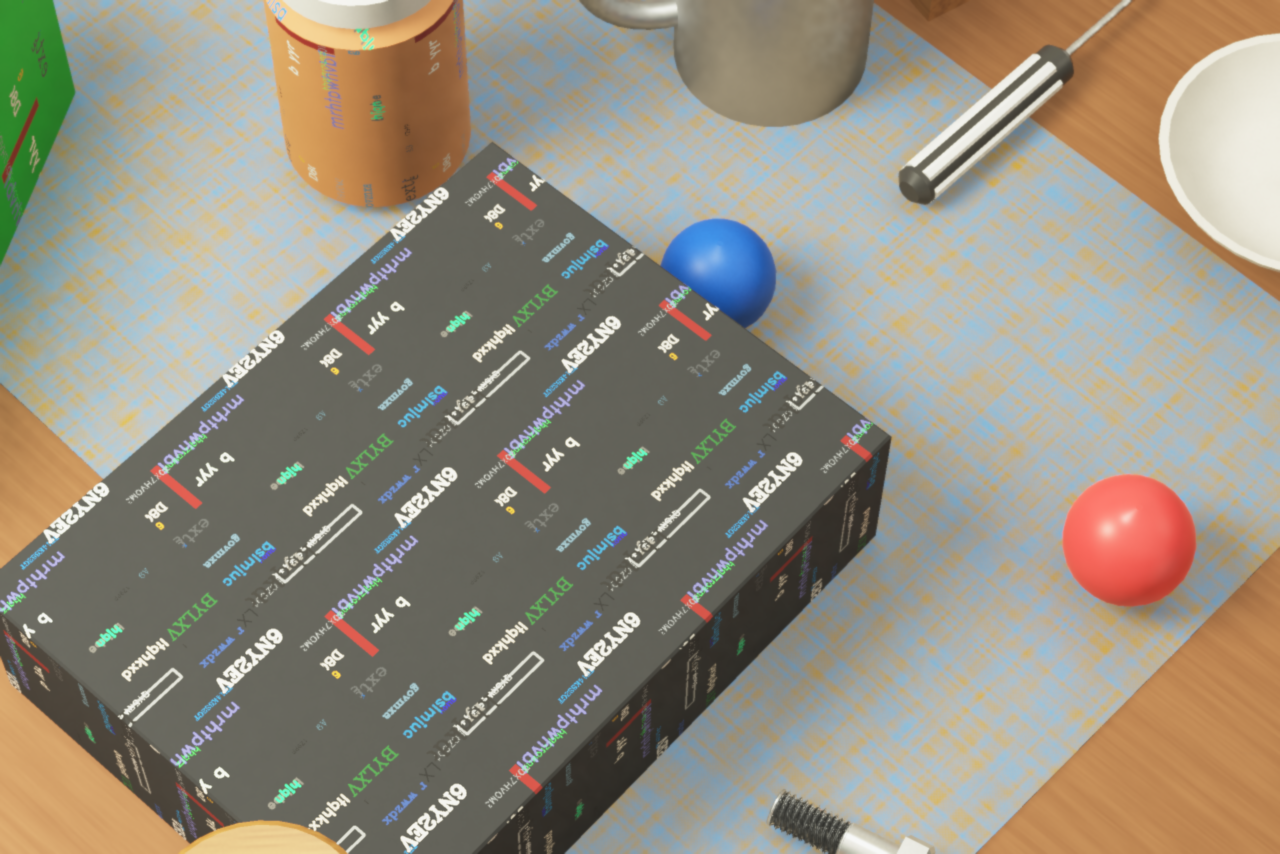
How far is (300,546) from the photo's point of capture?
837 millimetres

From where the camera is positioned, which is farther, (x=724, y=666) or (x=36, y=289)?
(x=36, y=289)

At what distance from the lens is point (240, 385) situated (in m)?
0.865

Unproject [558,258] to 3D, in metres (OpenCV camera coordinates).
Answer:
(-0.025, -0.051, 0.890)

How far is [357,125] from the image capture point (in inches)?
36.57

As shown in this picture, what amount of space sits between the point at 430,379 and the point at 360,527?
5.3cm

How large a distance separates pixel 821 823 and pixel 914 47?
0.977ft

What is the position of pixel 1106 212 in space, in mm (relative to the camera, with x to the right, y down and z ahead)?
(154, -71, 976)

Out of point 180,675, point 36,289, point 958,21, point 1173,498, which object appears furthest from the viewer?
point 958,21

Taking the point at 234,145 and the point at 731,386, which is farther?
the point at 234,145

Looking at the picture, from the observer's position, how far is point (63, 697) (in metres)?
0.842

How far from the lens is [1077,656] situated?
89.0 centimetres

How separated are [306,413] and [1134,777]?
266 millimetres

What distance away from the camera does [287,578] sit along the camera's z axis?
0.832 meters

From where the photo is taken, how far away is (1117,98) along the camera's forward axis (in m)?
1.002

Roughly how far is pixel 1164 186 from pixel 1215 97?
3.5 cm

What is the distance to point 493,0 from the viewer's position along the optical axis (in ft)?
3.346
